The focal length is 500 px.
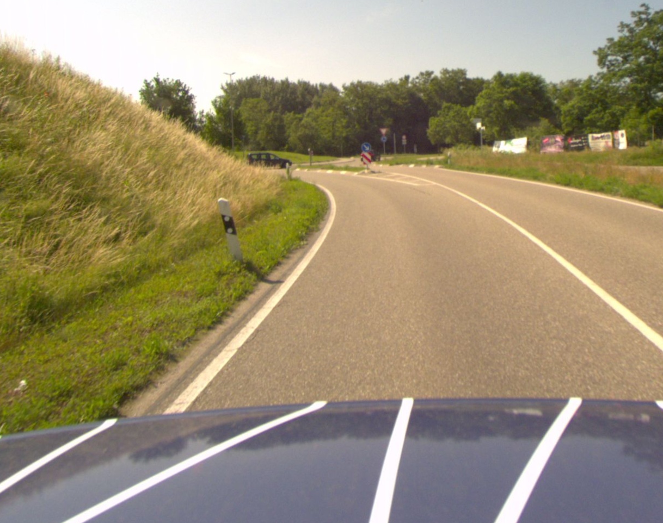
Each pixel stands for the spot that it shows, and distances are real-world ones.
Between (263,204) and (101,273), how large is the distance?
26.4 ft

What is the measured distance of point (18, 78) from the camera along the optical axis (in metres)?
13.7

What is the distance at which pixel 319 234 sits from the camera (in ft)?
34.3

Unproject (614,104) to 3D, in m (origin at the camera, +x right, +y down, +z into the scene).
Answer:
(39.37, -20.99, 60.52)

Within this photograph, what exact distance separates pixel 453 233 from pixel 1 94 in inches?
394

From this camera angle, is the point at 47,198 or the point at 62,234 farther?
the point at 47,198

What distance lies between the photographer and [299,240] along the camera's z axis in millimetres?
9365

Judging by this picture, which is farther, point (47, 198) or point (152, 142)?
point (152, 142)

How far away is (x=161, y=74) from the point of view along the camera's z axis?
6605cm

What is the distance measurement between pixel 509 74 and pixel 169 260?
148ft

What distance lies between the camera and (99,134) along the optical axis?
518 inches

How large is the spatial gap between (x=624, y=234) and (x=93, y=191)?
957 cm

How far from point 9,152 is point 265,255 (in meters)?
5.57

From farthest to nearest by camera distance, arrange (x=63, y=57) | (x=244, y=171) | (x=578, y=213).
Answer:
1. (x=244, y=171)
2. (x=63, y=57)
3. (x=578, y=213)

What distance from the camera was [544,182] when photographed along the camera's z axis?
1664 cm

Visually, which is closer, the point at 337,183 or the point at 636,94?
the point at 337,183

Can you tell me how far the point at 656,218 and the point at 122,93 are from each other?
743 inches

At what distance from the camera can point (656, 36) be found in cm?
5866

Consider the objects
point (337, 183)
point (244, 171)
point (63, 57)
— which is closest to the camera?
point (63, 57)

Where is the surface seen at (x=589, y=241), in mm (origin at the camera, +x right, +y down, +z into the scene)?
(4090, -273, 7367)

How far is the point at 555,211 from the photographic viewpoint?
10.5 m

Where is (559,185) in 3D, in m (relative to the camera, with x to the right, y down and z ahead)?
(7.59, -2.40, 15.27)

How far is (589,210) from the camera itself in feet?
33.7
